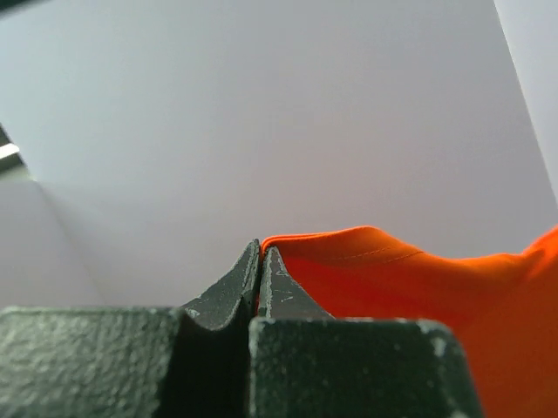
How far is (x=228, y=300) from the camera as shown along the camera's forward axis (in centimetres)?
8.5

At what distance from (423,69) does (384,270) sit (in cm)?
83.6

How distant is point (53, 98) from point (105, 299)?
48.4 centimetres

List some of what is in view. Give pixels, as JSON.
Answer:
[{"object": "cloth", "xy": [410, 287]}]

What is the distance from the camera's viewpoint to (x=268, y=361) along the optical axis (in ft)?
0.102

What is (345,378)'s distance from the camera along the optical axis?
3.0 cm

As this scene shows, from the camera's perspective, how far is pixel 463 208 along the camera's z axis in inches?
35.67

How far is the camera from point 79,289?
839 millimetres

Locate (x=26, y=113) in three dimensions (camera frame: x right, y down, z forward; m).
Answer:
(-0.568, -0.221, 0.763)

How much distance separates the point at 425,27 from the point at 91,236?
0.966 meters

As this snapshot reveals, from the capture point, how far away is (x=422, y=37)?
2.765 feet

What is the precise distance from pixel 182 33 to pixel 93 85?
23.8 centimetres

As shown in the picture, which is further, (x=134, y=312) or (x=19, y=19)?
(x=19, y=19)

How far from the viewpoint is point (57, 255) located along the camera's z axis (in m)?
0.819

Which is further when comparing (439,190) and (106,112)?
(439,190)

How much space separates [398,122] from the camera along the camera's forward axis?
858 mm

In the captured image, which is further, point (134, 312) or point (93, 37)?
point (93, 37)

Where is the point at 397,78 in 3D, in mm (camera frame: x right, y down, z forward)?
(298, -331, 846)
